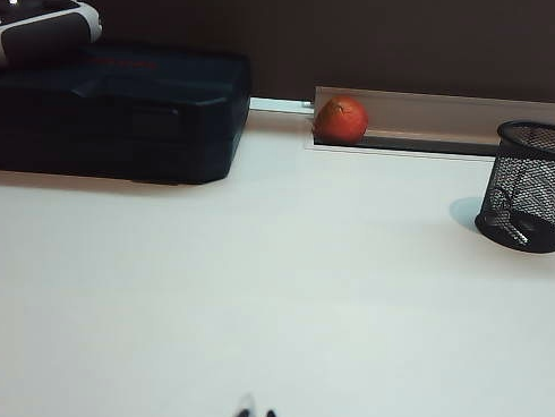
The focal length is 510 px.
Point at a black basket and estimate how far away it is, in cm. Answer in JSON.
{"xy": [543, 161], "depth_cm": 44.2}
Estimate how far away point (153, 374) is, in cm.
31.0
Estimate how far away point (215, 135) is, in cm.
53.2
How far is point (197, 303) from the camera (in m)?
0.373
